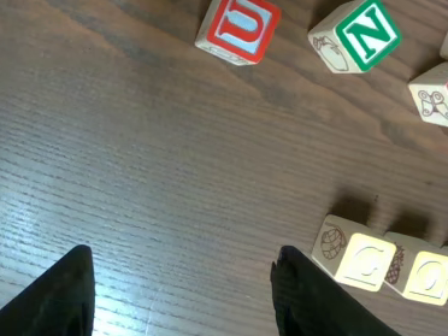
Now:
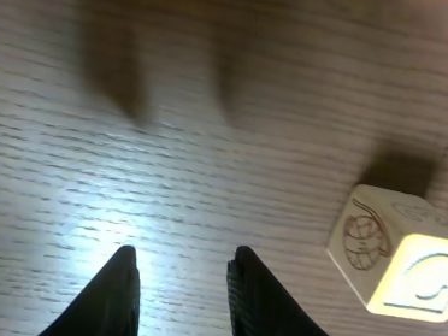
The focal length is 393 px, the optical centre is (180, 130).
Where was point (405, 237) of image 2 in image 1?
[352, 235]
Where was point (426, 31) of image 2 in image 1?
[360, 131]
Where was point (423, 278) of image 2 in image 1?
[364, 262]
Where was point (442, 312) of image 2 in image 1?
[375, 285]
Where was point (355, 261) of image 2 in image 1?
[328, 255]
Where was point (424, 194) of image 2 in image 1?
[365, 223]
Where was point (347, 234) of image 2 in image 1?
[323, 242]
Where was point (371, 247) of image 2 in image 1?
[336, 245]
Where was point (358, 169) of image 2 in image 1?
[328, 205]
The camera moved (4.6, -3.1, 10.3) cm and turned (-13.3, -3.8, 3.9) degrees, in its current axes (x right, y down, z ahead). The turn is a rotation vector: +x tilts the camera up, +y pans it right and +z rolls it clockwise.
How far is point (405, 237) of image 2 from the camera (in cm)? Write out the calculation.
Same point in image 1: (352, 235)
Lens distortion: small
With the camera's turn undone = (352, 235) rotated by (13.3, 3.8, -3.9) degrees = (382, 131)
Shift in y = 131 - 237 = -106 px
Pixels from centre = 131 - 130 = 1 px
Depth = (focal length * move down - pixels from centre * move ahead) / shift = (393 * (-3.1) - 1 * 10.3) / (-106) = (-1218.3 - 10.3) / (-106) = -1228.6 / (-106) = 11.6 cm
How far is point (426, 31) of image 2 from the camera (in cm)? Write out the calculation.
Same point in image 1: (360, 131)
Lens distortion: small
With the camera's turn undone = (360, 131) rotated by (13.3, 3.8, -3.9) degrees = (395, 22)
Shift in x = 395 - 426 = -31 px
Pixels from centre = 395 - 180 = 215 px
Depth = (focal length * move right - pixels from centre * move ahead) / shift = (393 * 4.6 - 215 * 10.3) / (-31) = (1807.8 - 2214.5) / (-31) = -406.7 / (-31) = 13.1 cm
